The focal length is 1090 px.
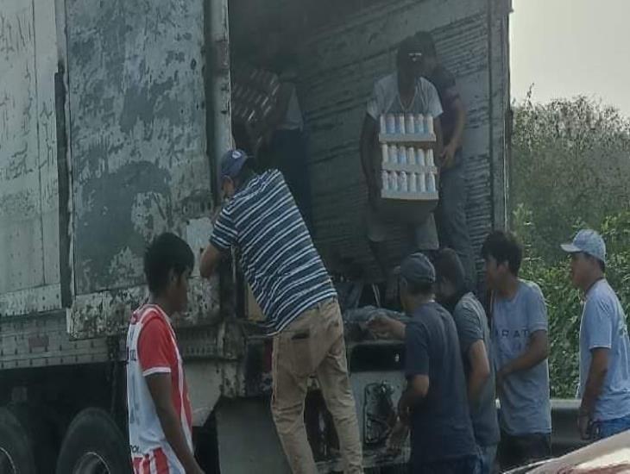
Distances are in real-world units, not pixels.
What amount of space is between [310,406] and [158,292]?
133 centimetres

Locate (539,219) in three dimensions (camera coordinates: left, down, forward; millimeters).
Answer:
(-5418, -426, 26203)

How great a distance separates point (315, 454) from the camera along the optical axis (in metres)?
4.99

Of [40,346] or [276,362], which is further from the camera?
[40,346]

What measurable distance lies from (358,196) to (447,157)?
845 mm

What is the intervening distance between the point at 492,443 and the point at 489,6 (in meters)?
2.59

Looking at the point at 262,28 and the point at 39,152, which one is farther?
the point at 262,28

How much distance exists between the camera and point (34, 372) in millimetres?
6461

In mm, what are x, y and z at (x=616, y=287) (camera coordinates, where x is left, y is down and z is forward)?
(-3366, 563, 12133)

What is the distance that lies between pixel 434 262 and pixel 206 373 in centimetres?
144

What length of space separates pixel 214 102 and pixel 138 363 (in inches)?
57.7

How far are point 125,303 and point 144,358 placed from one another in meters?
1.52

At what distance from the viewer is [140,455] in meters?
3.92

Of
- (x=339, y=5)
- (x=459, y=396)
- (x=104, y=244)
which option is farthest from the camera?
(x=339, y=5)

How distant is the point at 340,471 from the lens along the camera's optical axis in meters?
5.03

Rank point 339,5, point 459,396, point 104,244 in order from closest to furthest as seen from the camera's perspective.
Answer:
point 459,396
point 104,244
point 339,5

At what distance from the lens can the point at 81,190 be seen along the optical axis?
221 inches

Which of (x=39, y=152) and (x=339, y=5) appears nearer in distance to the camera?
(x=39, y=152)

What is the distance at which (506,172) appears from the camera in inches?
248

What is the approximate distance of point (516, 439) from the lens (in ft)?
18.0

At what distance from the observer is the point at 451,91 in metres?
6.45

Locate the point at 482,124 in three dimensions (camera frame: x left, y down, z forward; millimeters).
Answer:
(-985, -661, 6383)

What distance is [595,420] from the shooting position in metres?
5.22
